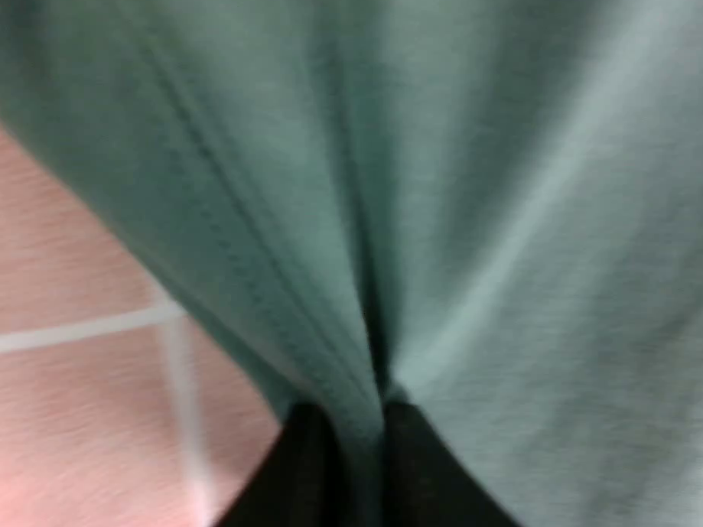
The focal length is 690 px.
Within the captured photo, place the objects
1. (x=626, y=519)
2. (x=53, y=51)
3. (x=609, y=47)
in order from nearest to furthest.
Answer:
1. (x=53, y=51)
2. (x=609, y=47)
3. (x=626, y=519)

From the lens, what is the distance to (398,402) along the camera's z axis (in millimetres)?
116

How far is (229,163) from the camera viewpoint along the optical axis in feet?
0.34

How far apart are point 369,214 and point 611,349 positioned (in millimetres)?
57

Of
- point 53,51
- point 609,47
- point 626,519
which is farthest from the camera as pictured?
point 626,519

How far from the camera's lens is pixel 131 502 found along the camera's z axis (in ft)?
0.39

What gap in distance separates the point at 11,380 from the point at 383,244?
0.06 meters

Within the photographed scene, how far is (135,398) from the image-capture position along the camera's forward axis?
113 millimetres

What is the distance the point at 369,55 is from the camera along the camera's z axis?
0.352ft

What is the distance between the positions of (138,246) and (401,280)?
43 mm

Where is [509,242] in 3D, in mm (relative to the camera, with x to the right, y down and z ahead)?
(27, -4, 121)

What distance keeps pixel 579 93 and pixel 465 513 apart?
0.236 feet

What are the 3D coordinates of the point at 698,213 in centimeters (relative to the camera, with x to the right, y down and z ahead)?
(6.4, -0.9, 13.2)

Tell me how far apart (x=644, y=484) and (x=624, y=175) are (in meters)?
0.07

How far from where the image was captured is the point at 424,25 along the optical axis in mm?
108

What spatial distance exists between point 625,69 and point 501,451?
0.07 m

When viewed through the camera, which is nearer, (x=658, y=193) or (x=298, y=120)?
(x=298, y=120)

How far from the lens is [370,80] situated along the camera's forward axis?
0.11m

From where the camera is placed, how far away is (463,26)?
0.11m

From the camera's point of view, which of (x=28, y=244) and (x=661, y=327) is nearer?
(x=28, y=244)

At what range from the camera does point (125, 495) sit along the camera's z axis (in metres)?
0.12

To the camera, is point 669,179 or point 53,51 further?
point 669,179

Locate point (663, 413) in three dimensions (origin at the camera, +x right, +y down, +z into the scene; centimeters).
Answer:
(6.2, 3.0, 14.1)
